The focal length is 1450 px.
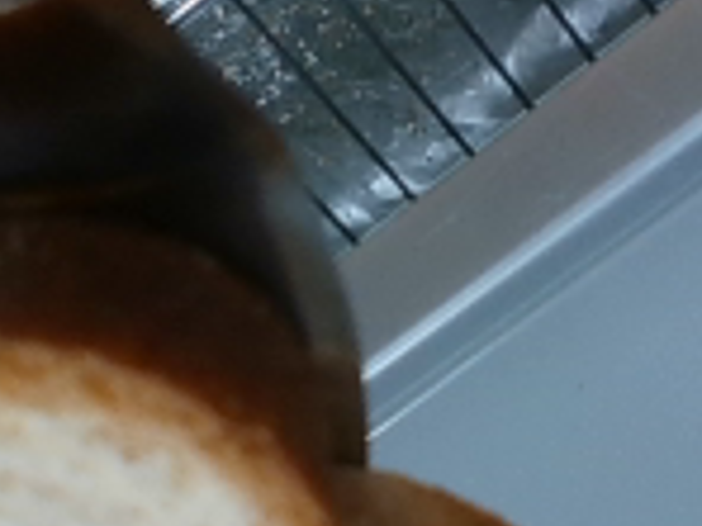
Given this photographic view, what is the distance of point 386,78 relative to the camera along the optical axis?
40.1cm

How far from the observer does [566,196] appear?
23.2 centimetres

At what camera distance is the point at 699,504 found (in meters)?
0.268

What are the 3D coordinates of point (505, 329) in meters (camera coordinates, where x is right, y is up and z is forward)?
(0.026, -0.011, 0.241)

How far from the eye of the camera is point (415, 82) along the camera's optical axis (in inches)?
15.87

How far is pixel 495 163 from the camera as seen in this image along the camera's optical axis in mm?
238

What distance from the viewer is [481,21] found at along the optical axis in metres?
0.399

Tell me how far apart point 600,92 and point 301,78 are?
0.555ft

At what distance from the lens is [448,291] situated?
9.33 inches

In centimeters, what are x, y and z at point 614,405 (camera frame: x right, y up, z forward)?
(4.5, -2.5, 25.3)

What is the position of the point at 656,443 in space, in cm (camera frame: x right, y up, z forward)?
(5.4, -3.2, 25.9)

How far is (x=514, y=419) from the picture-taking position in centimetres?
25.1

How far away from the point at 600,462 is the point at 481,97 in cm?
17.2

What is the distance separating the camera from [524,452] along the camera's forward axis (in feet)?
0.834
